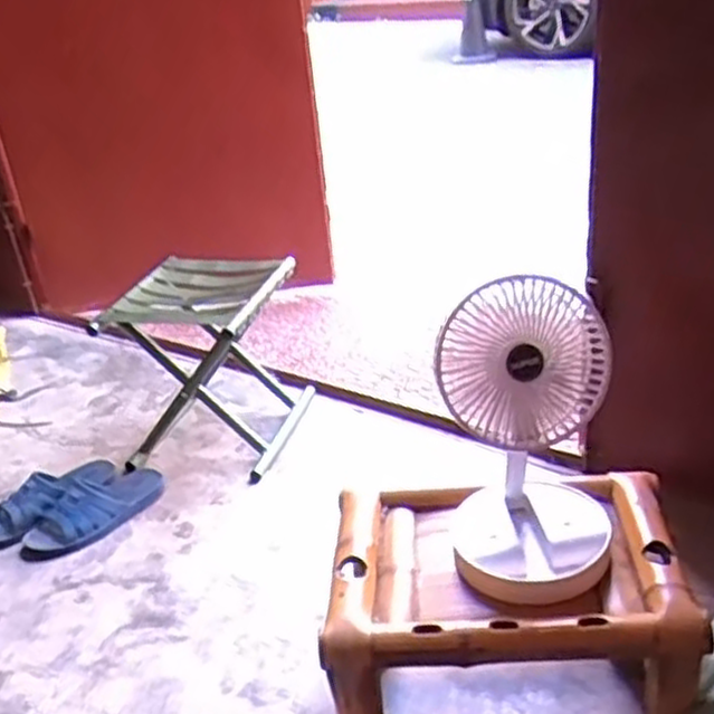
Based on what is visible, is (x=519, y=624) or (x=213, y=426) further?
(x=213, y=426)

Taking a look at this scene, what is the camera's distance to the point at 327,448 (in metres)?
1.612

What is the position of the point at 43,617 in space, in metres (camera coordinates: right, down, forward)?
(-0.464, 0.385, 1.240)

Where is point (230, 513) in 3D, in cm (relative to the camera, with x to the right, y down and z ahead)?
(-21.1, 26.2, 141.0)

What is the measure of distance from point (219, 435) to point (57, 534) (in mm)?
356

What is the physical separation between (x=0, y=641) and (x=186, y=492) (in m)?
0.387

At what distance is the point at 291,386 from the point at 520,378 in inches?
40.85

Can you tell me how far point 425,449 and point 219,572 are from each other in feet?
1.470

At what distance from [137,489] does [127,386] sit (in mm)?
469

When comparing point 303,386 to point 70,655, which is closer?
point 70,655

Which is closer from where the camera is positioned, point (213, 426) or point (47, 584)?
point (47, 584)

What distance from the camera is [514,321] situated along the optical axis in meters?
0.768

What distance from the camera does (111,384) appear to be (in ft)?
6.134

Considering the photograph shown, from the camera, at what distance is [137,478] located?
148.8 centimetres

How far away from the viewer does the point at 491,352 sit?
78.3cm

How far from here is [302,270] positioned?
87.65 inches

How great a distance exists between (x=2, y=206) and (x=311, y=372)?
95.6 cm

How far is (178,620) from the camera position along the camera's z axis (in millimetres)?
1195

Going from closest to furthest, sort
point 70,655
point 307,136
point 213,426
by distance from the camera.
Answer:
point 70,655 < point 213,426 < point 307,136

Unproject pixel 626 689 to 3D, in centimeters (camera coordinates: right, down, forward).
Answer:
(32.8, 40.5, 100.8)

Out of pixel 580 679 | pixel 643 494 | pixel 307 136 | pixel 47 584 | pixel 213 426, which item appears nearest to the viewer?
pixel 643 494

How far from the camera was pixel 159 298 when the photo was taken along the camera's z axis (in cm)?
156.3

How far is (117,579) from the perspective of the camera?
4.256 ft
